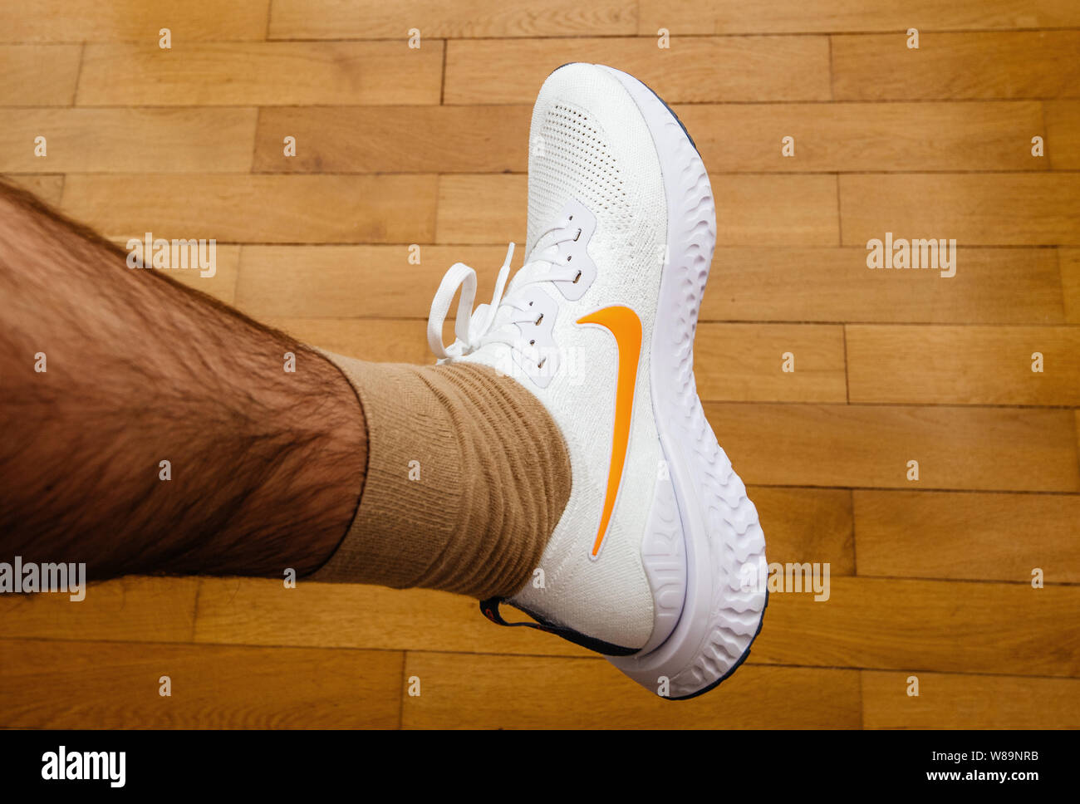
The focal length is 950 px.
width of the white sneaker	12.0 cm
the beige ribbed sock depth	34.9 cm
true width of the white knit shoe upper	10.6 cm
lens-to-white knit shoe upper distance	43.9 cm
